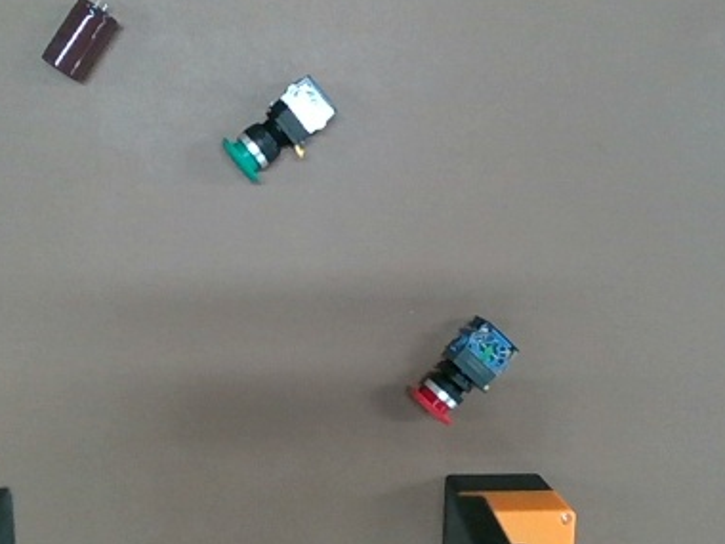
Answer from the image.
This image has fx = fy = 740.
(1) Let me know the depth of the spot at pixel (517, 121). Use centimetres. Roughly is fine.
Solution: 56 cm.
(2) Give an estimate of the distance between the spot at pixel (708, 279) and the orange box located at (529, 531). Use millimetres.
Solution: 238 mm.
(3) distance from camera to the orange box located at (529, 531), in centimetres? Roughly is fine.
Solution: 54 cm.
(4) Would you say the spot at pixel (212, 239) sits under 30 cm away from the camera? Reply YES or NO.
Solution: NO.
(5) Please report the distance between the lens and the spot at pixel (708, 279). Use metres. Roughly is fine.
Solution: 0.60 m.
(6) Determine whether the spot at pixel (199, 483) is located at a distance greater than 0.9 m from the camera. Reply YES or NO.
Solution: NO.
